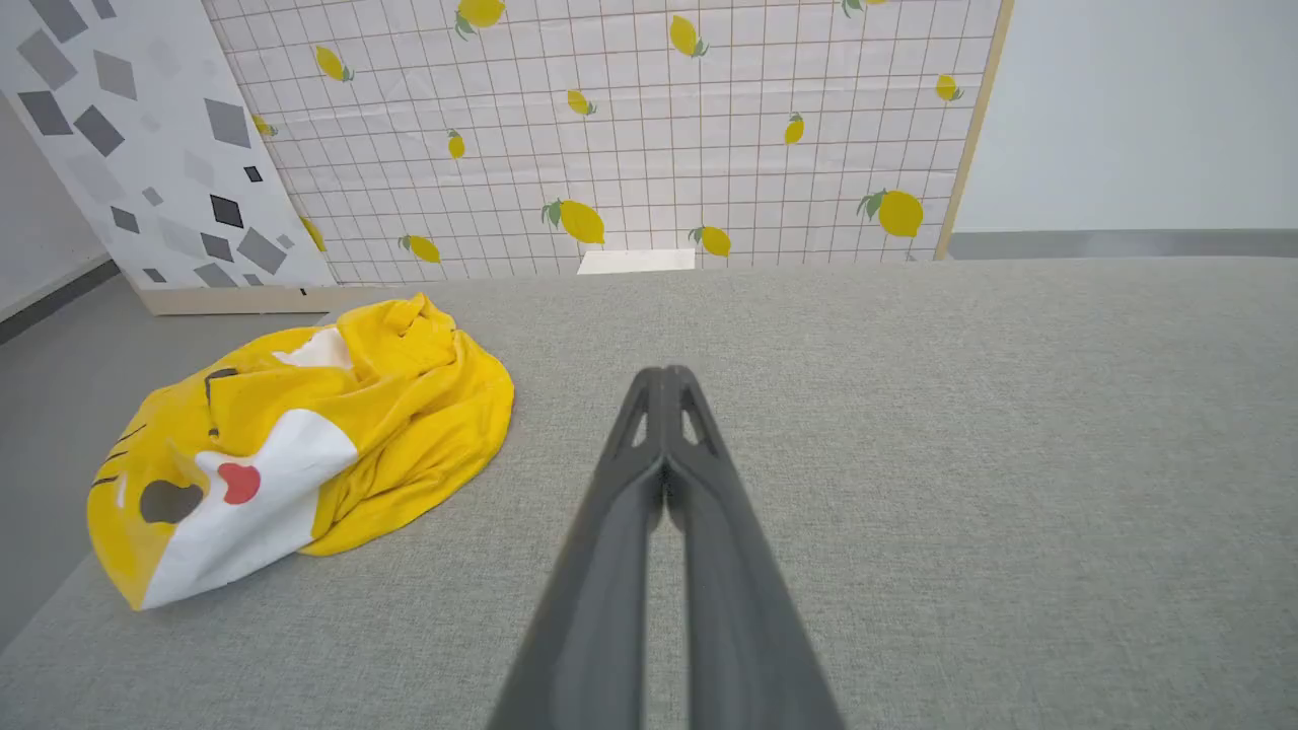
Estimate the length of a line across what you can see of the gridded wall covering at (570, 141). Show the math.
Physical size ≈ 122.4 cm
Edges: (267, 141), (965, 141)
Apparent size = 965 - 267 = 698 px
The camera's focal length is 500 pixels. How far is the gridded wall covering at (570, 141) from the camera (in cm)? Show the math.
Depth = focal length * physical size / apparent size = 500 * 122.4 / 698 = 87.7 cm
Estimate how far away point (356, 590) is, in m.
0.23
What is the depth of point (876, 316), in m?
0.36
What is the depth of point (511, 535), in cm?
23.9
